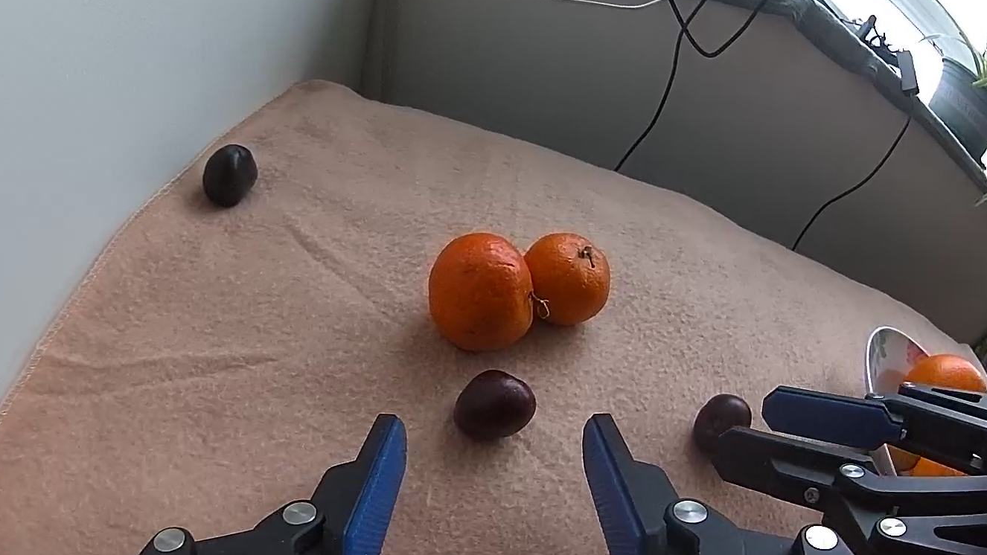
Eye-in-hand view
Q1. Quick check: how far is the peach blanket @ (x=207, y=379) from the dark plum @ (x=493, y=414)?
A) 20.3 centimeters
B) 9.2 centimeters
A1. B

Q2. Measure the width of the dark plum from the image.
A) 2.4 centimeters
B) 4.2 centimeters
A2. A

Q3. In this picture, how far from the camera is the peach blanket?
A) 12.4 centimeters
B) 3.9 centimeters
C) 2.2 centimeters
D) 6.9 centimeters
A3. A

